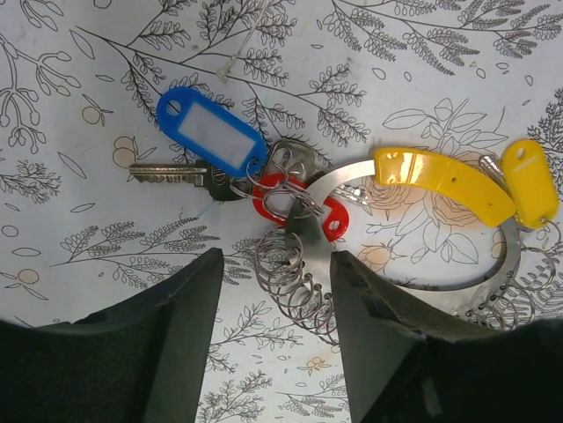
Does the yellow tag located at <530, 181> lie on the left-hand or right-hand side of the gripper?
right
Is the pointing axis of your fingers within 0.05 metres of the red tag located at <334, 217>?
yes
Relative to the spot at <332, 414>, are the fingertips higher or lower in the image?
higher
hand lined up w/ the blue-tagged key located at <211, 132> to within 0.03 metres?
no
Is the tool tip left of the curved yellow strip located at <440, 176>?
yes
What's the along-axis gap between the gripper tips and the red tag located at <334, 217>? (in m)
0.022
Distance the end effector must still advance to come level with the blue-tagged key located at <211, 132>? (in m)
0.036
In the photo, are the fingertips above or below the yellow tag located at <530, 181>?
below
